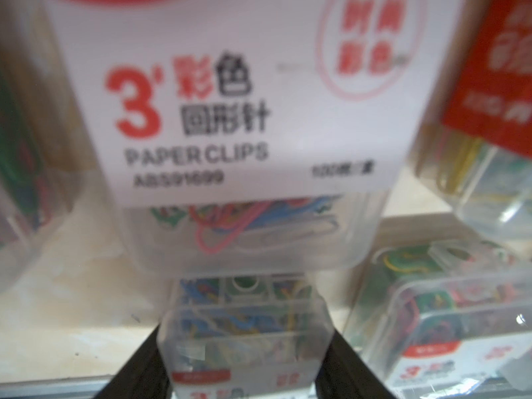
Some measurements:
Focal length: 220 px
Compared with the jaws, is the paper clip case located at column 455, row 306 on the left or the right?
Looks like right.

